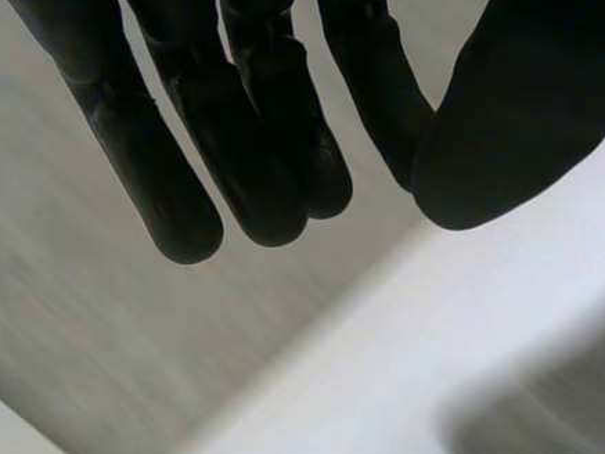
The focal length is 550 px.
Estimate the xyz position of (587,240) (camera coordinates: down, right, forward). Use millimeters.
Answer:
(9, 193, 357)

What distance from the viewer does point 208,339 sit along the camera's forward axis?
0.643 metres

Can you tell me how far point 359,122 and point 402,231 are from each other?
137mm

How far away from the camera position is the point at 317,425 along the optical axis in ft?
1.384

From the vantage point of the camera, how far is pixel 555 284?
0.344m

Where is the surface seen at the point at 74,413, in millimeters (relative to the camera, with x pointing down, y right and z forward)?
(214, -261, 628)

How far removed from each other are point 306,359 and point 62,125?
35.0 cm

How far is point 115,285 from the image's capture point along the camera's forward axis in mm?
616

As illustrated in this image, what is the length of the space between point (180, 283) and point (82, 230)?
4.69 inches

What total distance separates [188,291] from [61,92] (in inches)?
9.84

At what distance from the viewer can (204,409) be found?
2.078ft

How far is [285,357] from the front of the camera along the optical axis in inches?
22.32

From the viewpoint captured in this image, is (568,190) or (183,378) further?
(183,378)

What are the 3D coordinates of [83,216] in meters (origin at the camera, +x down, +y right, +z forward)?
(-0.011, -0.235, 0.599)

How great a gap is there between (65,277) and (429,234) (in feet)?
1.298

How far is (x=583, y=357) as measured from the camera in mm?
283

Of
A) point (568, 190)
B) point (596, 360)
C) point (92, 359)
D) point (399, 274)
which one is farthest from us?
point (92, 359)

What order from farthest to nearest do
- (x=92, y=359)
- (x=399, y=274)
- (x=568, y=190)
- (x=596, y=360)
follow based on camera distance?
(x=92, y=359)
(x=399, y=274)
(x=568, y=190)
(x=596, y=360)

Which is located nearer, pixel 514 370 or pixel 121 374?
pixel 514 370

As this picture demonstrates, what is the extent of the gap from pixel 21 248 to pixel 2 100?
6.04 inches

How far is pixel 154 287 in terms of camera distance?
0.623 meters

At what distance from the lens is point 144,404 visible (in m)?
0.641

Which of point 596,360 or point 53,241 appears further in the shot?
point 53,241
